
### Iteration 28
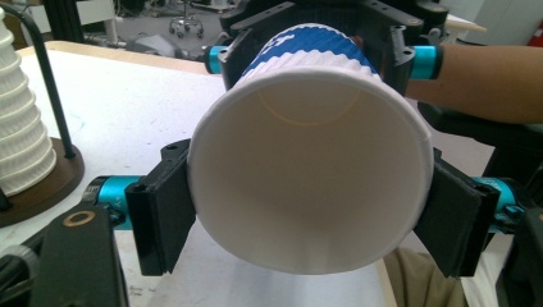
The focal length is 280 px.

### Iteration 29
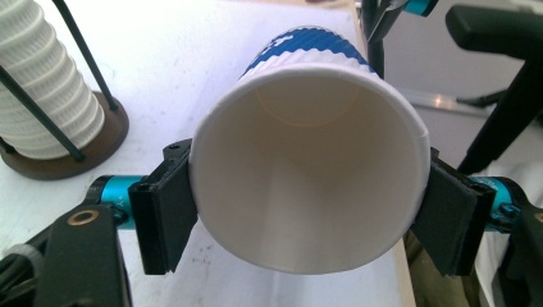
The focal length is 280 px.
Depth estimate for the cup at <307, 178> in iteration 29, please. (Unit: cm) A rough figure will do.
13 cm
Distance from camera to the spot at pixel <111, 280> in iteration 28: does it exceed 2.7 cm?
Yep

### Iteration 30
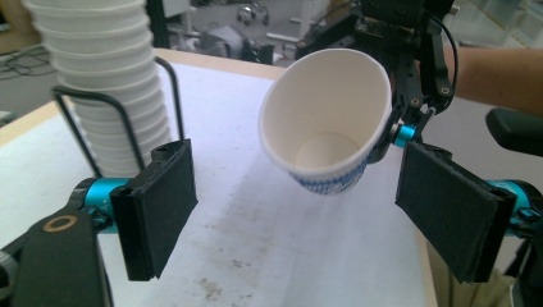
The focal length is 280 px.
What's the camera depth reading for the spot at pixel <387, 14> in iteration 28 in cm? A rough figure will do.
14 cm
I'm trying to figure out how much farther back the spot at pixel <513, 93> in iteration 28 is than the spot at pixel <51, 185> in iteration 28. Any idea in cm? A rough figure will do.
9 cm
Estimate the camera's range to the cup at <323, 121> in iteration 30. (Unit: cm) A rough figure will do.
18 cm
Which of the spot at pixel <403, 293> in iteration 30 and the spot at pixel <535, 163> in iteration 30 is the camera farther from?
The spot at pixel <535, 163> in iteration 30
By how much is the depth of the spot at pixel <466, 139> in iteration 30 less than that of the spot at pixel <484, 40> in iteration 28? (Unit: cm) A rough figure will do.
227 cm
